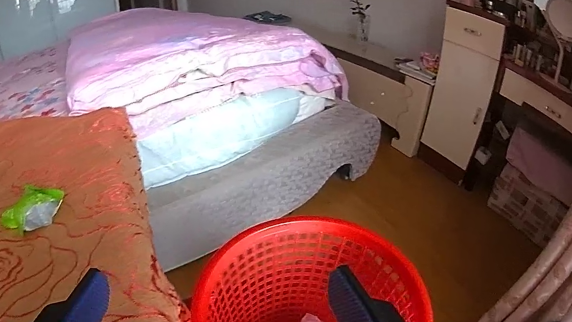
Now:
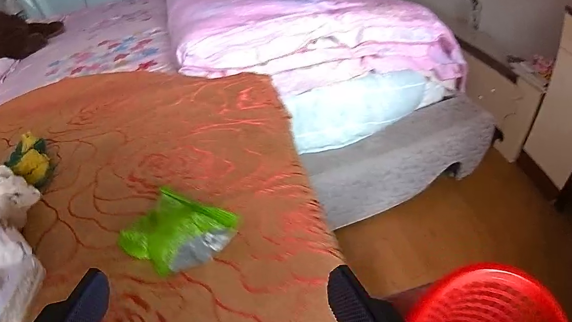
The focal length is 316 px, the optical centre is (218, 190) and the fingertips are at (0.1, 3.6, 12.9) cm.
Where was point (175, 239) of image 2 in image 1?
[26, 209]
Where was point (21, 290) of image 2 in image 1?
out of view
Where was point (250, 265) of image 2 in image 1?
[73, 223]
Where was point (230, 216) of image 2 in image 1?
[60, 192]
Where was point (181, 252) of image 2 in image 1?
[30, 215]
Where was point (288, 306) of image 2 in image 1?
[92, 242]
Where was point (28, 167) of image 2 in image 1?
out of view
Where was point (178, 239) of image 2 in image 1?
[28, 209]
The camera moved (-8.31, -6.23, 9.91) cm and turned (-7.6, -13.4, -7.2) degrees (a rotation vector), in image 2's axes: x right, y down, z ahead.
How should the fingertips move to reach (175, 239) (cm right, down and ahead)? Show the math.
Same point in image 1: (26, 209)
Lens distortion: large, but it mostly cancels out here
Corrected for the turn = (26, 209) rotated by (7.6, 13.4, 7.2) degrees = (117, 150)
Disparity in y = 150 - 239 = -89 px
Pixels from centre = 150 - 190 = -40 px
Depth = (focal length * move down - pixels from centre * move ahead) / disparity = (316 * (-6.23) - (-40) * 9.91) / (-89) = (-1968.68 - (-396.4)) / (-89) = -1572.28 / (-89) = 17.7 cm
Right of the camera = (x - centre x) * depth / focal length = (175 - 218) * 17.7 / 316 = -2.4 cm
Down from the camera = (y - centre y) * depth / focal length = (239 - 190) * 17.7 / 316 = 2.7 cm
From the fingertips = (right, down, depth) - fingertips = (-2.4, 2.7, 17.7) - (0.1, 3.6, 12.9) = (-2.5, -0.9, 4.8) cm
Between the fingers? no
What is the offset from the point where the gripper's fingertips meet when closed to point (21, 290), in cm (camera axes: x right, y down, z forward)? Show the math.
Same point in image 1: out of view, so can't triangulate
Depth ~ 15.4 cm
Right of the camera ~ -11.7 cm
Down from the camera ~ 5.9 cm
From the fingertips = (right, down, depth) - fingertips = (-11.7, 5.9, 15.4) - (0.1, 3.6, 12.9) = (-11.8, 2.3, 2.5) cm
Between the fingers? no
